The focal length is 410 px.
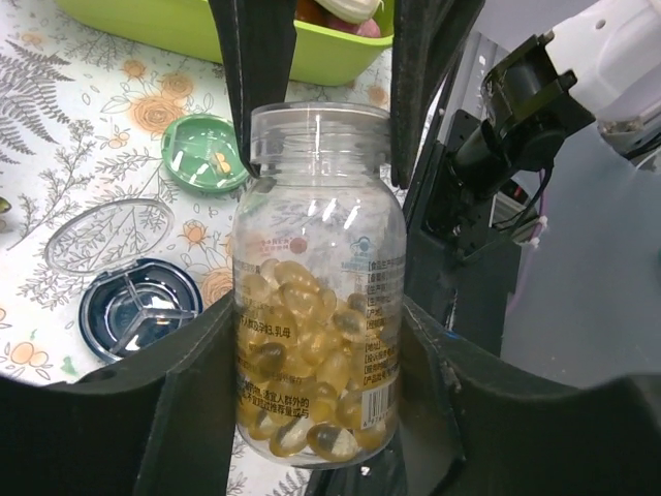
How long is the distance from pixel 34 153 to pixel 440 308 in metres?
0.351

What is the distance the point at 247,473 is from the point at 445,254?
0.259 metres

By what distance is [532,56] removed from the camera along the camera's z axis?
330 millimetres

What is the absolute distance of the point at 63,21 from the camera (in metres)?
0.358

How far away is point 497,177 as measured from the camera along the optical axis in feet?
1.336

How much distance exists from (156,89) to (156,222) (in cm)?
13.7

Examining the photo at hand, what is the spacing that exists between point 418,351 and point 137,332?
0.221 meters

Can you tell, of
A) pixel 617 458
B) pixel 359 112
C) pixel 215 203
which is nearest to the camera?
pixel 617 458

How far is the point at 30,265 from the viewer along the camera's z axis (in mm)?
264

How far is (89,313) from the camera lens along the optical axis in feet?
0.819

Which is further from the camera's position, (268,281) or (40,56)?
(40,56)

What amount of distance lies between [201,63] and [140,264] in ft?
0.740

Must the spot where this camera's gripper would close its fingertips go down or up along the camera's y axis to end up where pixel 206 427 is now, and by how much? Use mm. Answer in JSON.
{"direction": "down", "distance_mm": 24}

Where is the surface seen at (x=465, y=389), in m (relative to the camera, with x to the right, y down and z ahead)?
(0.024, 0.023, 0.067)

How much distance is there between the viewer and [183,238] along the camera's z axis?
30.9cm

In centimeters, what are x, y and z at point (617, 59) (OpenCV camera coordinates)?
(21.3, -13.9, 28.9)

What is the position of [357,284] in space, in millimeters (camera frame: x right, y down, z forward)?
(9, 8, 101)

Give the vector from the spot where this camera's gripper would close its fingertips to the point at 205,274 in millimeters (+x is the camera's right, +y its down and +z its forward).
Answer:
(-86, -1, 153)

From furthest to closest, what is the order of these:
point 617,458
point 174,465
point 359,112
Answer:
point 359,112
point 174,465
point 617,458

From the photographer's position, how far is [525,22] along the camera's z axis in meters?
0.572

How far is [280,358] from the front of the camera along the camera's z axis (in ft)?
0.337

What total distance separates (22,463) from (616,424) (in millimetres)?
60

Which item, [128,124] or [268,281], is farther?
[128,124]

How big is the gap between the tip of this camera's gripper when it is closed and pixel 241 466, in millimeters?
167

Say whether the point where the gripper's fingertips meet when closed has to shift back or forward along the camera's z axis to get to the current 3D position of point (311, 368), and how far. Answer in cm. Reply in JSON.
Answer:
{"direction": "back", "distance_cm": 4.8}

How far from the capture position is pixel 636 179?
58.7 centimetres

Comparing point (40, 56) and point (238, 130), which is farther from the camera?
point (40, 56)
